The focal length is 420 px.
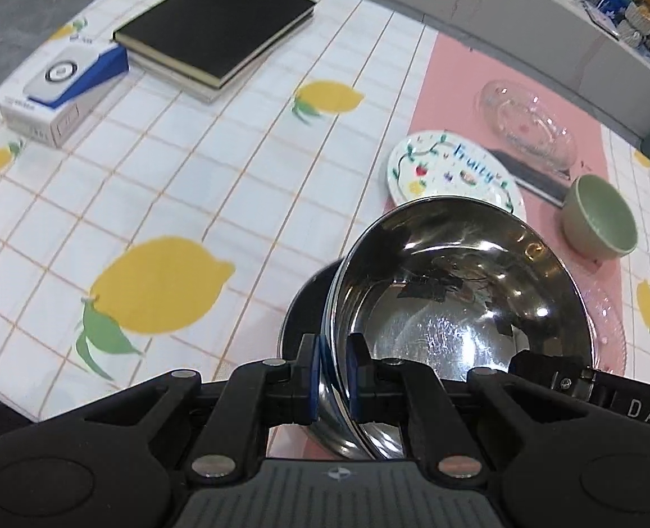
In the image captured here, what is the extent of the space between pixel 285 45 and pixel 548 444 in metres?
0.456

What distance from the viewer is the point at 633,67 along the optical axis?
3.756ft

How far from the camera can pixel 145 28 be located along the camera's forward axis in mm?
346

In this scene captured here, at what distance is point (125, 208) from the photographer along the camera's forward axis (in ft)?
0.953

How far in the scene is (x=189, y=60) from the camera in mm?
342

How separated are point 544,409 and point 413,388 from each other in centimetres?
3.1

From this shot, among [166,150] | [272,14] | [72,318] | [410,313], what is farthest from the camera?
[272,14]

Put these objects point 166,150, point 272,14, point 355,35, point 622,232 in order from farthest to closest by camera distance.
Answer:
point 355,35 → point 272,14 → point 622,232 → point 166,150

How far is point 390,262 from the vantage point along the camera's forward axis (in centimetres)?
18.2

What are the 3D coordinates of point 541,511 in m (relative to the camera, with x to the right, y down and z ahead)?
(0.030, 0.035, 0.046)

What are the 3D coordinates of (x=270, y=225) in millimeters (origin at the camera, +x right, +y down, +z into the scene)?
(-41, -29, 315)

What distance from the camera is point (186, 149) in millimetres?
327

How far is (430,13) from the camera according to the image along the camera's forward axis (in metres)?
1.292

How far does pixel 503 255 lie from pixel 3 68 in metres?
1.254

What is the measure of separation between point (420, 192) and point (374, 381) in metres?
0.277

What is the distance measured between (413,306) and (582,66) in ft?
5.262

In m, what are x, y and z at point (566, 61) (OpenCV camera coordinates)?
(0.908, -0.756, 1.259)

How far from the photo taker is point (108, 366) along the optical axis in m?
0.241

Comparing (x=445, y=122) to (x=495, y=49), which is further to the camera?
(x=495, y=49)

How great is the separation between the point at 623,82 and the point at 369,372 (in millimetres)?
1750

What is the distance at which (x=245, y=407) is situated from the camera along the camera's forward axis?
0.082m

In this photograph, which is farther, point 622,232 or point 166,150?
point 622,232
